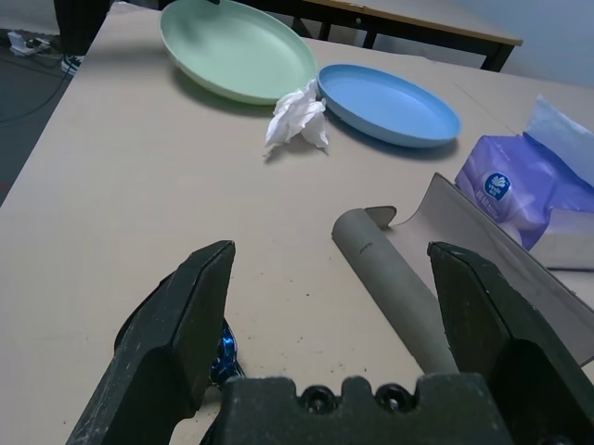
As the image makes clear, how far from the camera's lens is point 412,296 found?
220 millimetres

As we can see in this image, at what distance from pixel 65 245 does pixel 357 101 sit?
37.6 cm

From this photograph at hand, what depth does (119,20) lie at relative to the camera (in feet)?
1.621

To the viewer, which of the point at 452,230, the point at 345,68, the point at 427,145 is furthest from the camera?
the point at 345,68

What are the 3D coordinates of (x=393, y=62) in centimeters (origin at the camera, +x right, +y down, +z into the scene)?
(18.5, -29.9, 68.2)

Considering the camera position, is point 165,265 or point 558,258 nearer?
point 165,265

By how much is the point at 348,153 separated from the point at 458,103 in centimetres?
32.1

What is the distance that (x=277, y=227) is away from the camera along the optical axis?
270 millimetres

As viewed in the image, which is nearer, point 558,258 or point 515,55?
point 558,258

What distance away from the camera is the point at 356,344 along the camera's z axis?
0.704ft

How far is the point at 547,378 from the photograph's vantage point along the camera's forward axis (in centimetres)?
7.1

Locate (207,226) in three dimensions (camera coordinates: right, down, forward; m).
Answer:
(-0.061, 0.003, 0.253)

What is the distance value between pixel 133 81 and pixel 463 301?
39.2 cm

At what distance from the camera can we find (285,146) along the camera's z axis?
35.6 cm

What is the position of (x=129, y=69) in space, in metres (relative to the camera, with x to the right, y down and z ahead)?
(-0.181, -0.166, 0.395)

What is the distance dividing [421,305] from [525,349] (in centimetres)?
14.4

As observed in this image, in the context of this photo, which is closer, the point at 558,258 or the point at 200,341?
the point at 200,341

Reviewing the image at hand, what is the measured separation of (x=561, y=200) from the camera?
0.936 ft

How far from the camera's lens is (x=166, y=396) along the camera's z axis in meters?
0.079

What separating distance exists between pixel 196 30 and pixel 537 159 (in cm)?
40.1

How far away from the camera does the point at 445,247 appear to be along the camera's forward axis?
11.2cm

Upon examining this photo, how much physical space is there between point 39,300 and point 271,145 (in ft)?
0.691

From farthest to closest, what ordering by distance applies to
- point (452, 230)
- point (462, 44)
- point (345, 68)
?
1. point (462, 44)
2. point (345, 68)
3. point (452, 230)
